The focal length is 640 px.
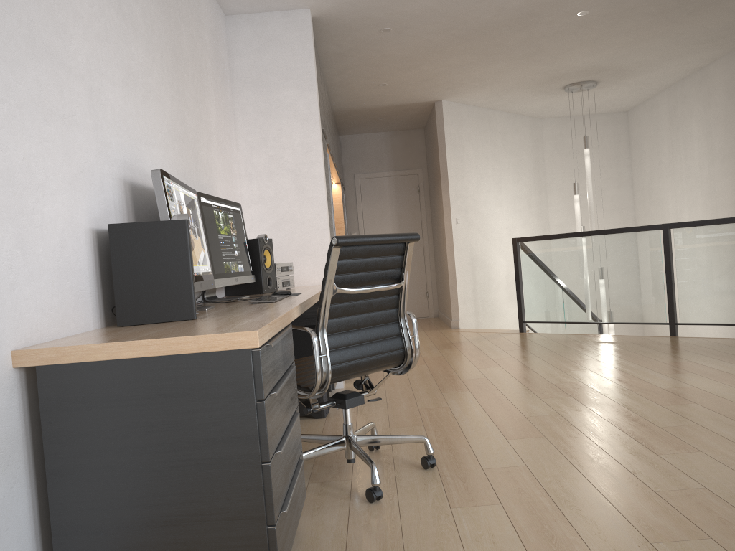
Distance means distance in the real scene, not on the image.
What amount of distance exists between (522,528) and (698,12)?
192 inches

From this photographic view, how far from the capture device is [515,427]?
3191 millimetres

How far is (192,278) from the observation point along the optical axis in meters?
2.06

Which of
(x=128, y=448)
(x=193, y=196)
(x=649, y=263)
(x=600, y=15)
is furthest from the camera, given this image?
(x=649, y=263)

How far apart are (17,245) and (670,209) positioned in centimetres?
797

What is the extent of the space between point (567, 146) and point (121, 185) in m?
7.86

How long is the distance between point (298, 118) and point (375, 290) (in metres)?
2.41

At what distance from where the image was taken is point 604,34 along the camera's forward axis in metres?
5.59

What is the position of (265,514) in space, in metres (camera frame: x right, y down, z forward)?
(-0.25, 0.58, 1.54)

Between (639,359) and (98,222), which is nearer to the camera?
(98,222)

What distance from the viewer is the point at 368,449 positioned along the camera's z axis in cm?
302

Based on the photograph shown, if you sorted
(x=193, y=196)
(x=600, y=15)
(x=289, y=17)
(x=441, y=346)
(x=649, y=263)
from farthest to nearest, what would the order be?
(x=441, y=346), (x=649, y=263), (x=600, y=15), (x=289, y=17), (x=193, y=196)

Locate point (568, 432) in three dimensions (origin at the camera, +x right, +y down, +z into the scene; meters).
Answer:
(0.96, 0.75, 3.02)

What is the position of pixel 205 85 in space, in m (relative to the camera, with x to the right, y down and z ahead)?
(-0.95, -1.12, 3.73)

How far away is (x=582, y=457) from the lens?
2.66 m

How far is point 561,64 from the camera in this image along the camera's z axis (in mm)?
6422

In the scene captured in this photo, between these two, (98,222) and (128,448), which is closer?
(128,448)

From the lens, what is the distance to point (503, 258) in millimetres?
8233

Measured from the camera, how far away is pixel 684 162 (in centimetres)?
756

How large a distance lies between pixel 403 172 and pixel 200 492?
7847mm

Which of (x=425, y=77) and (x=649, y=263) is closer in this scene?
(x=649, y=263)

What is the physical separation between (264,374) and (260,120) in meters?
3.28

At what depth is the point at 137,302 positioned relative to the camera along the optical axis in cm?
202
